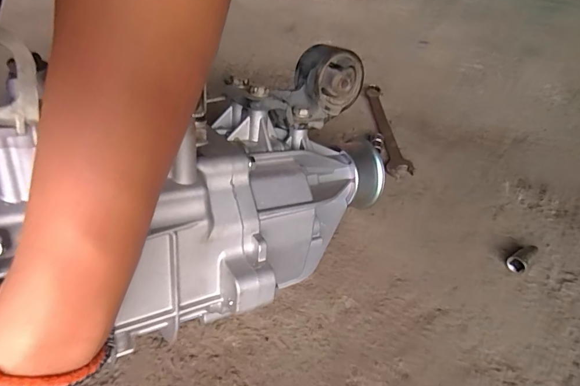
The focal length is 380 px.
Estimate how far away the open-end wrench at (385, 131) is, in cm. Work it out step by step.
Edge pixels: (365, 85), (403, 174)
Actual size across the view ≈ 16.8 cm
Size in pixels = √((403 - 365)² + (174 - 85)²) = 97 px
Distance = focal length × actual size / size in pixels = 380 × 16.8 / 97 = 65.8 cm
